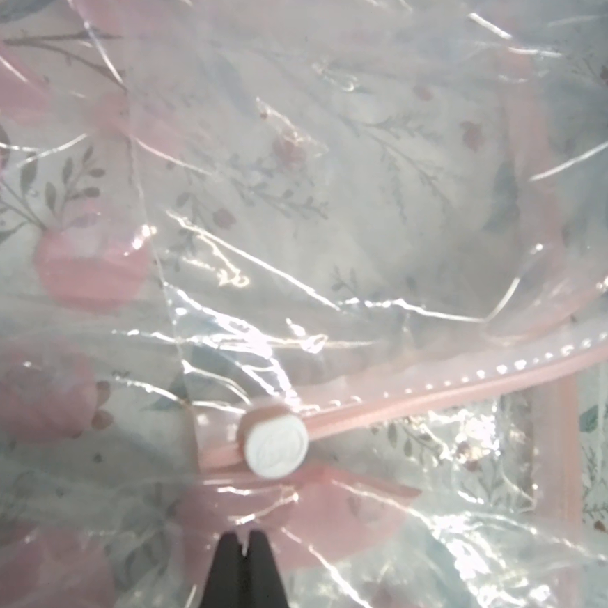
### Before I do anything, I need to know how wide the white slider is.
17 mm.

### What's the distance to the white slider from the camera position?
112 mm.

